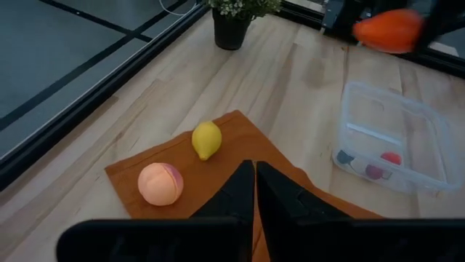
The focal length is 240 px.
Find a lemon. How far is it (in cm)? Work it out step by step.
Position in the image: (207, 133)
Endpoints: (194, 150), (217, 127)
Span in the image = √((217 − 194)² + (150 − 127)²) = 33 px
True span ≈ 4.7 cm
Depth = focal length × true span ÷ span in the image = 240 × 4.7 ÷ 33 = 34.2 cm
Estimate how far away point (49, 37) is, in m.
1.835
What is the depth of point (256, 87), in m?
0.473
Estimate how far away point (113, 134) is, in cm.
35.4
